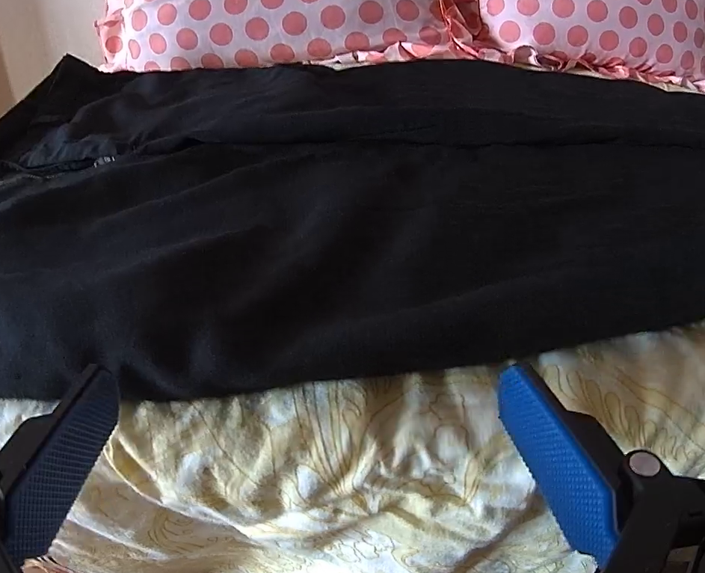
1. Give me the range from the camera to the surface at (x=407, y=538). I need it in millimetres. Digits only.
150
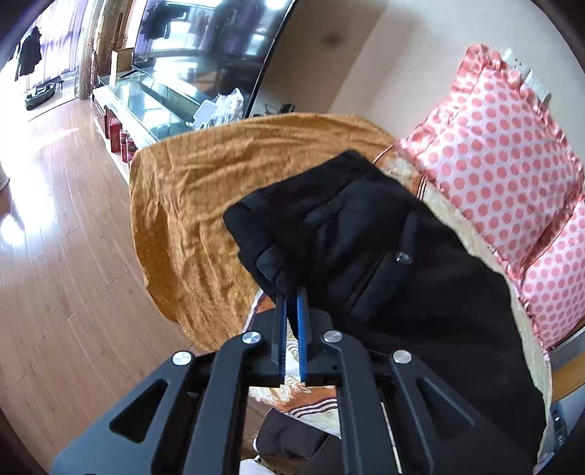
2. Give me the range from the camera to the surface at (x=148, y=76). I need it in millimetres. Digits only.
886
